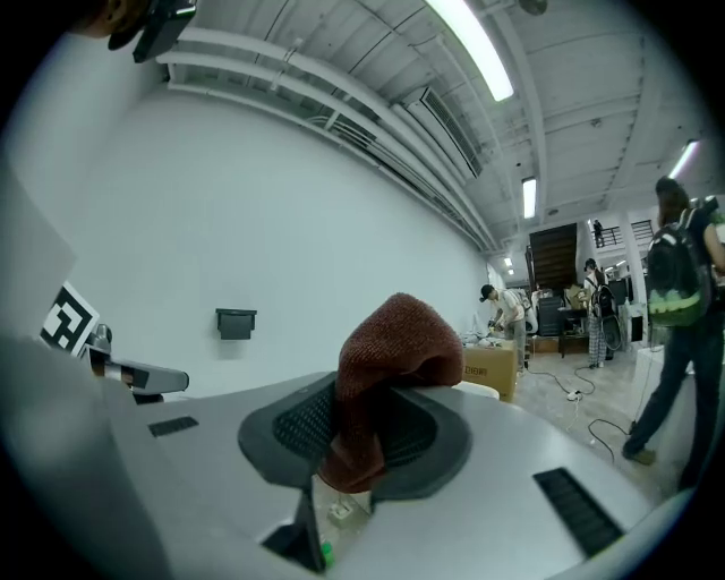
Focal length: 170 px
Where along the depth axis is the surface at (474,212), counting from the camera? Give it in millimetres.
2297 mm
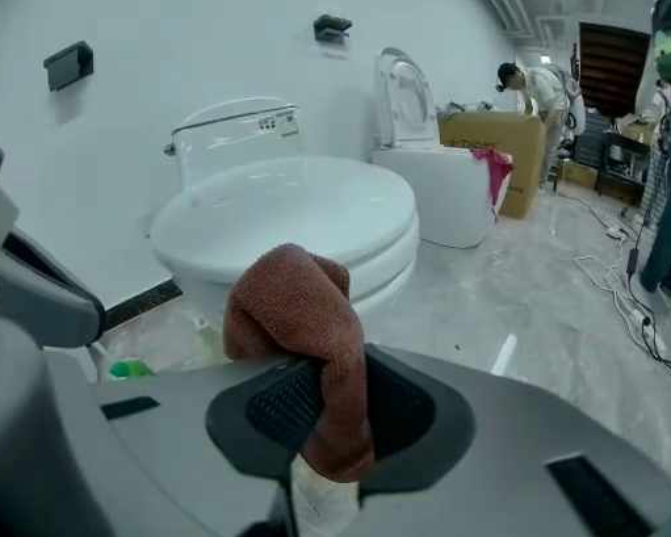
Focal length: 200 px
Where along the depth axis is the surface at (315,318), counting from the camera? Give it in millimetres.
90 mm
